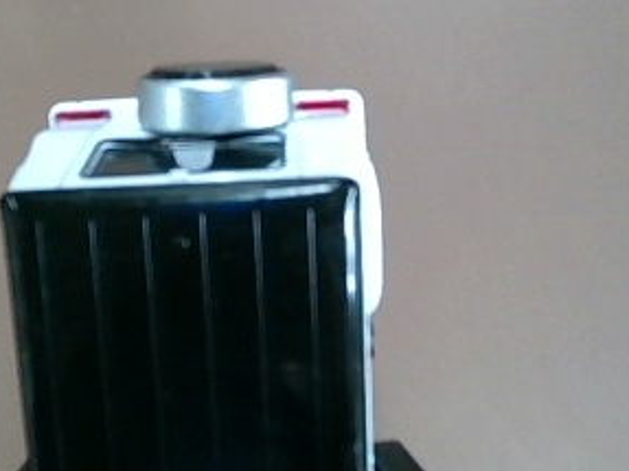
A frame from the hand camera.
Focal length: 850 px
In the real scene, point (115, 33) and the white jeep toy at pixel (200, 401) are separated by 9.5 inches, point to point.
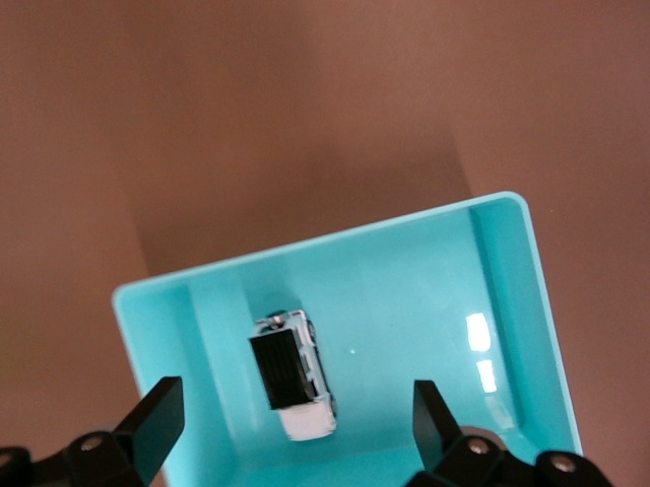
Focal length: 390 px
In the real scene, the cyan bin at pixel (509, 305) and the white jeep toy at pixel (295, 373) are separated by 7.8 inches, point to point.
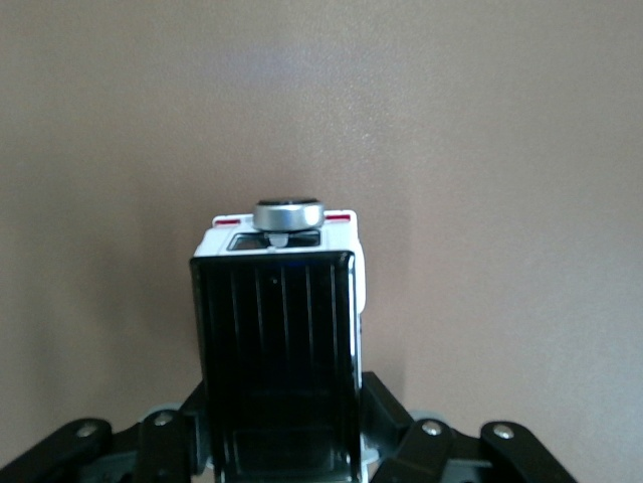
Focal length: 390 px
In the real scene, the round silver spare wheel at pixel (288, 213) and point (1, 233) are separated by 4.4 inches, point to point.
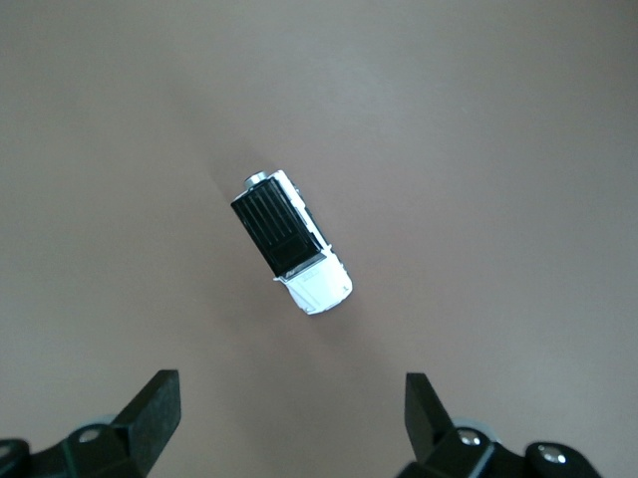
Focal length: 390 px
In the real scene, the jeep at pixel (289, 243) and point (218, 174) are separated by 4.1 inches, point to point.
